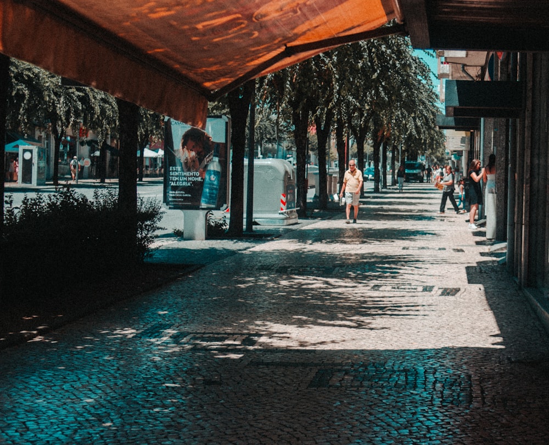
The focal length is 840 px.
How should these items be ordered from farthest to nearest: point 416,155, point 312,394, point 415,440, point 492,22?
1. point 416,155
2. point 492,22
3. point 312,394
4. point 415,440

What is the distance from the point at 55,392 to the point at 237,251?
10.2m

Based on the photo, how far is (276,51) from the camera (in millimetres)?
8453

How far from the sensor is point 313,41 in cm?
814

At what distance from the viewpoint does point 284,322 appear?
862cm

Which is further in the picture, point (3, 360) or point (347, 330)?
point (347, 330)

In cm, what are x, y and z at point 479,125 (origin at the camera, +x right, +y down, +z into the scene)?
(659, -310, 2712)

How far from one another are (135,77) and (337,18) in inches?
75.2

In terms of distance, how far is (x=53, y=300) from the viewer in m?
9.41

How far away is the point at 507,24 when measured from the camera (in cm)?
695

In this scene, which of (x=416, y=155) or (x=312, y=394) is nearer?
(x=312, y=394)

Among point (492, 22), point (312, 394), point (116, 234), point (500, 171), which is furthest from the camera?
point (500, 171)

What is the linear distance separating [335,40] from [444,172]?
2447cm

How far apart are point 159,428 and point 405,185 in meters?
76.1

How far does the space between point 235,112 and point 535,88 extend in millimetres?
9986

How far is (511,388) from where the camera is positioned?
5.97 metres

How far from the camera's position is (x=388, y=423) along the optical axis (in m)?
5.12

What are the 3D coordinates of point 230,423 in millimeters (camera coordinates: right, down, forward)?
(-264, 1215, 5105)

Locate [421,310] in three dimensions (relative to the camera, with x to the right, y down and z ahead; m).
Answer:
(1.64, 0.98, 9.41)

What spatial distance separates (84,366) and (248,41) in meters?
3.46

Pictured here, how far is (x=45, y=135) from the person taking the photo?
190 feet

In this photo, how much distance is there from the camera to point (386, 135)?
41.5 meters

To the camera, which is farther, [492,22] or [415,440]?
[492,22]
